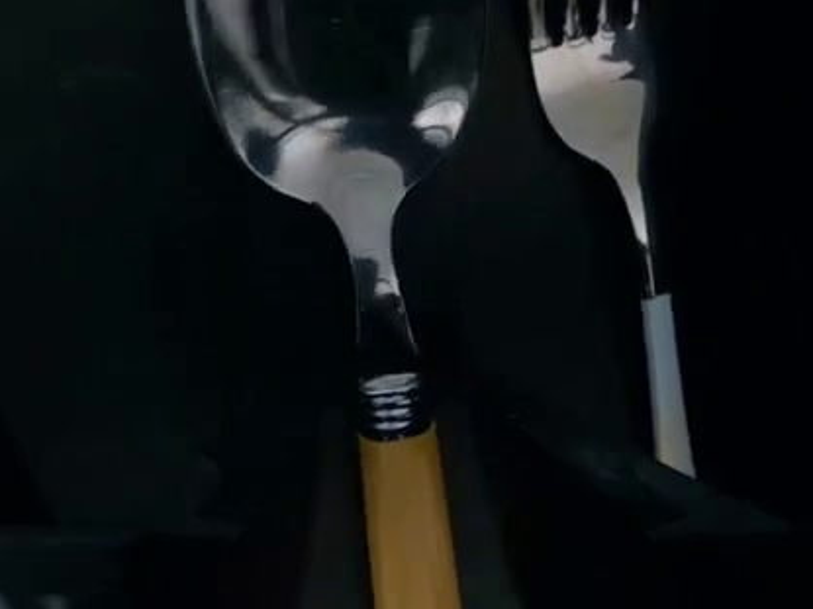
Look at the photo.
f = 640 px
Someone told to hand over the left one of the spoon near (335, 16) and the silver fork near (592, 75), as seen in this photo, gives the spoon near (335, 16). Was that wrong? No
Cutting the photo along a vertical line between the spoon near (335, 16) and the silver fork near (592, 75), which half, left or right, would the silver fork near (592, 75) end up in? Right
